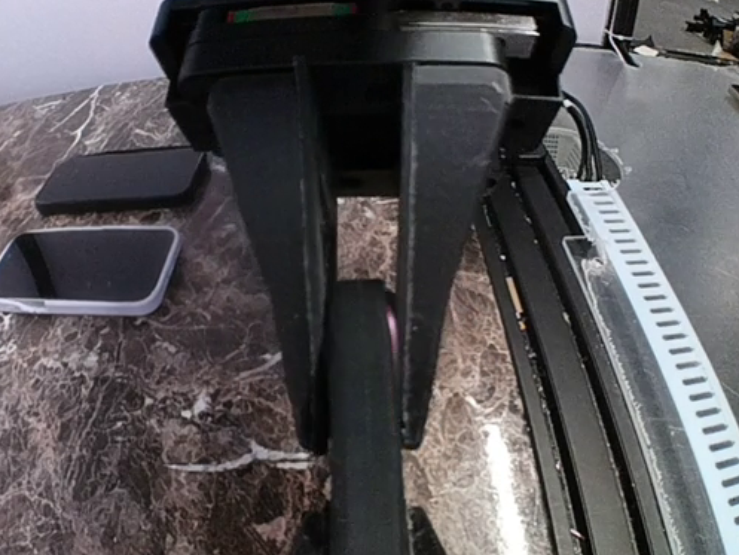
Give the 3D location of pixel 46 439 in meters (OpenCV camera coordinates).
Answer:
(-0.177, 0.091, 0.233)

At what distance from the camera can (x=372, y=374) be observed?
3.54 inches

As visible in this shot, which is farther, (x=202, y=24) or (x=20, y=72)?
(x=20, y=72)

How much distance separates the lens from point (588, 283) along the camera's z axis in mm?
306

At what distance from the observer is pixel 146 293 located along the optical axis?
29.7 centimetres

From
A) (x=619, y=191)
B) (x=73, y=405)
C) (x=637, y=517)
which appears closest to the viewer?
(x=637, y=517)

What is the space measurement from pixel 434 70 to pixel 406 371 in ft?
0.210

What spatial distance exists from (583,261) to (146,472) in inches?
11.48

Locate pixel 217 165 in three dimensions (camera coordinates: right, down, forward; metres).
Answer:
(-0.128, -0.094, 0.413)

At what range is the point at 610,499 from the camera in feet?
0.696

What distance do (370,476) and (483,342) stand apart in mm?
213

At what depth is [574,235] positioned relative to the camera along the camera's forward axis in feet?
1.121

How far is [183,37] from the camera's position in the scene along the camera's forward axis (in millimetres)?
113

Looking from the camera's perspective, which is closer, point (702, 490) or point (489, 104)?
point (489, 104)

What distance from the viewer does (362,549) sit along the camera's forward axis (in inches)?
2.81

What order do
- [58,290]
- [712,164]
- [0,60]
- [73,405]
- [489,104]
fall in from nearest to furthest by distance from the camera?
[489,104]
[73,405]
[58,290]
[712,164]
[0,60]

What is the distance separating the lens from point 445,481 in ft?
0.739

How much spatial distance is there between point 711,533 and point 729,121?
50.0 centimetres

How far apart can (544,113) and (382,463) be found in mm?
98

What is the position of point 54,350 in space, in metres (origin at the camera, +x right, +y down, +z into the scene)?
(-0.196, 0.047, 0.275)

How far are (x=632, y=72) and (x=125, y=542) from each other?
0.699 meters

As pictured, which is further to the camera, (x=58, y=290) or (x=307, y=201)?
(x=58, y=290)

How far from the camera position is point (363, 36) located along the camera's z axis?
10.8 centimetres
